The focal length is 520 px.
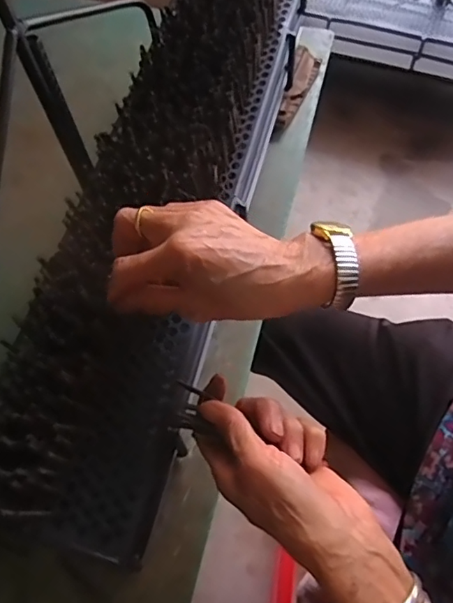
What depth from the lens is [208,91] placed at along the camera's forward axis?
1.587 feet

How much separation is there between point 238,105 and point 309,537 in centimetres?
37.3

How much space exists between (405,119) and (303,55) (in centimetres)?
96.1

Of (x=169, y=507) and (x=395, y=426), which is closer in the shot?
(x=169, y=507)

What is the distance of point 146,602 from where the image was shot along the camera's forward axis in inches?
16.36

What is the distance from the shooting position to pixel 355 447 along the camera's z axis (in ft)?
1.884

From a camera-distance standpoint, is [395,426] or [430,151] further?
[430,151]

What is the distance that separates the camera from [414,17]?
50.68 inches

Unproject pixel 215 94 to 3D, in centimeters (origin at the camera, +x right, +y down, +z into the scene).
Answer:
(-1.0, -19.1, 47.7)

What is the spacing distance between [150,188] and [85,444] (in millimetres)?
210

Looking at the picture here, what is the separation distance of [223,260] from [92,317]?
0.129 m

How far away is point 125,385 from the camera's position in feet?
1.328

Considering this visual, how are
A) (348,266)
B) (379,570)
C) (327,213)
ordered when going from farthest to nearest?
(327,213)
(348,266)
(379,570)

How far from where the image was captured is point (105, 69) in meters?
0.694

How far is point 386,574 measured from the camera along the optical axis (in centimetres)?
29.7

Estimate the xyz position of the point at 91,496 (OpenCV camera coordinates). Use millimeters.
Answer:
(-96, 139, 375)

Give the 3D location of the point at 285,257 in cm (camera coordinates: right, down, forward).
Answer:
(3.8, -2.9, 34.1)

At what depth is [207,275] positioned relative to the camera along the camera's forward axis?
32.4 centimetres

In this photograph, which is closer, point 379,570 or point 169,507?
point 379,570

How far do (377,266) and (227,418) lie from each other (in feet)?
0.467

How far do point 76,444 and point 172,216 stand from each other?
0.181 metres

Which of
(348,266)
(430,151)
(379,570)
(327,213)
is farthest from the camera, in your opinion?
(430,151)

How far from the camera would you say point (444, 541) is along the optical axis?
0.449m
